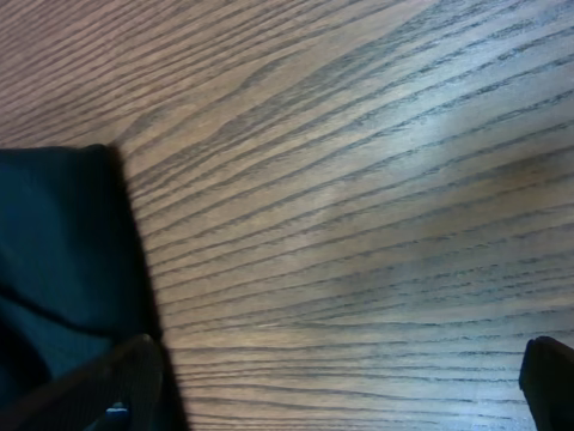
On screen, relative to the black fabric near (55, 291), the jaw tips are lower.
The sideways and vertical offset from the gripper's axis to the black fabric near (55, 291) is 15 cm to the left and 5 cm down.
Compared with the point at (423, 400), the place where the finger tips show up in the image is higher.
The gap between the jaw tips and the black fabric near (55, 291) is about 18 cm.
